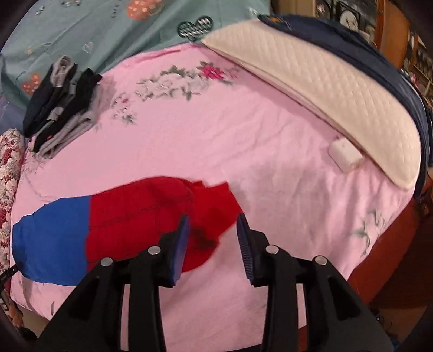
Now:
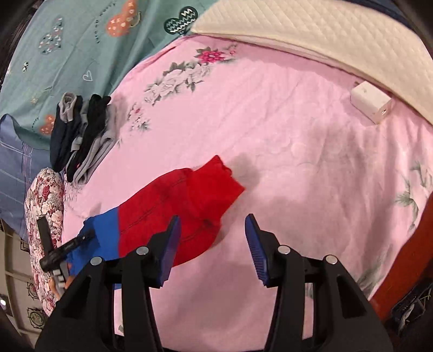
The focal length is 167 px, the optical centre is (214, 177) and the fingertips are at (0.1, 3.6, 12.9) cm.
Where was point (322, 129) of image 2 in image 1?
[300, 168]
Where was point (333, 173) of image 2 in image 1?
[304, 205]
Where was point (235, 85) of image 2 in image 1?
[230, 108]
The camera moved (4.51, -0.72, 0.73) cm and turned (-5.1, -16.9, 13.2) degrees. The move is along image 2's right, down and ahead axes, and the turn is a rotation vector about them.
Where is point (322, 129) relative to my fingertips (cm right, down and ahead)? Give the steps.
In image 1: (300, 168)
Lens distortion: too large to triangulate
Depth by eye ≈ 16.7 cm
Right of the camera ≈ 13.1 cm
Down from the camera ≈ -5.9 cm
Offset = (right, down, depth) − fingertips = (13.1, -5.9, 16.7) − (0.1, 3.6, 12.9) = (13.0, -9.5, 3.8) cm
Between the fingers? no
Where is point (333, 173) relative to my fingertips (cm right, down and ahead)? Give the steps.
In image 1: (304, 205)
Lens distortion: too large to triangulate
Depth by eye ≈ 14.0 cm
Right of the camera ≈ 12.2 cm
Down from the camera ≈ -0.4 cm
Offset = (right, down, depth) − fingertips = (12.2, -0.4, 14.0) − (0.1, 3.6, 12.9) = (12.1, -4.0, 1.1) cm
Between the fingers? no
